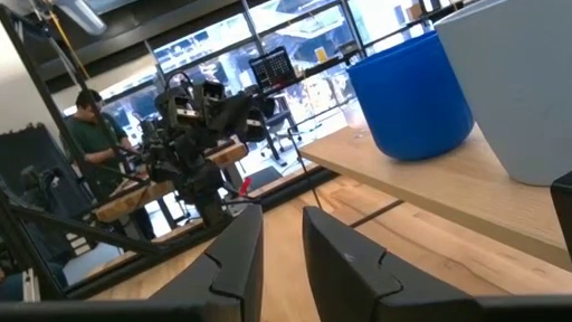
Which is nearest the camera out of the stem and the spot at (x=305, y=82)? This photo doesn't show any stem.
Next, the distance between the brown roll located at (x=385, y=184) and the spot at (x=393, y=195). This image doesn't seem to have a brown roll in it.
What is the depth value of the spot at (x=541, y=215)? That's 0.181 m.
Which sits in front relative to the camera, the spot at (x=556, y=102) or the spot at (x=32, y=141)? It's the spot at (x=556, y=102).
